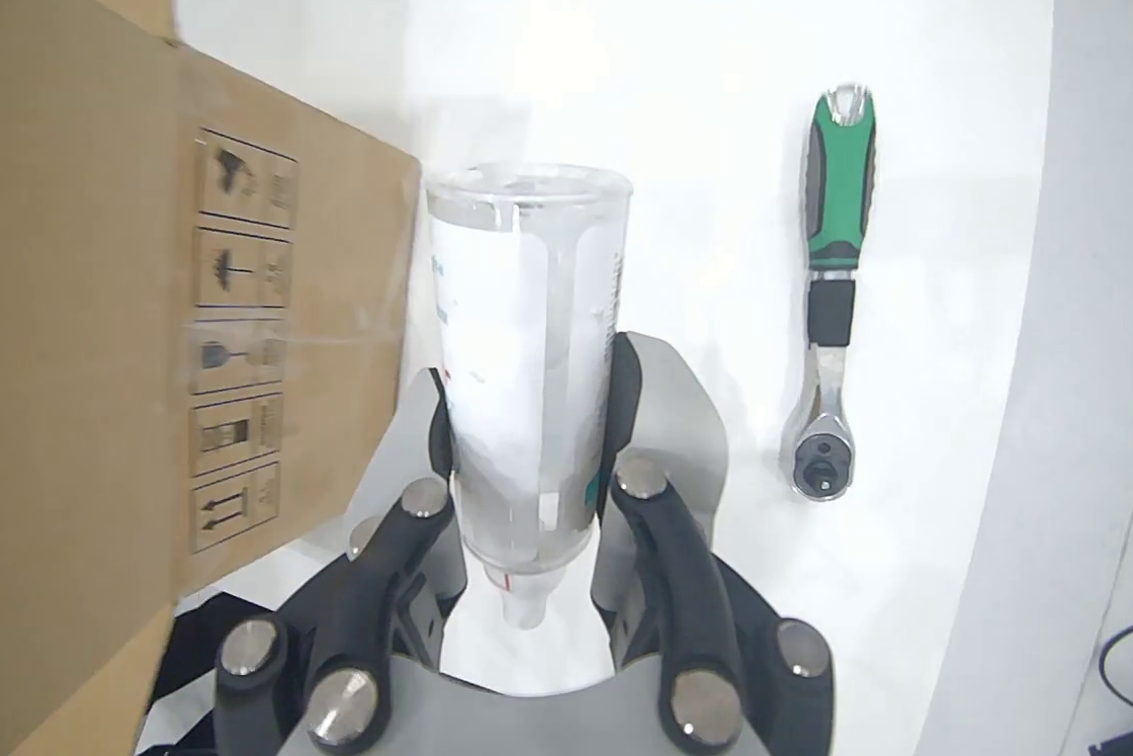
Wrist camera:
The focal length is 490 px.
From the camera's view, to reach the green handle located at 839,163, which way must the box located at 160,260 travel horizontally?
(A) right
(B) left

(A) right

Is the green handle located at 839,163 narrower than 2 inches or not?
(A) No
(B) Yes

(B) Yes

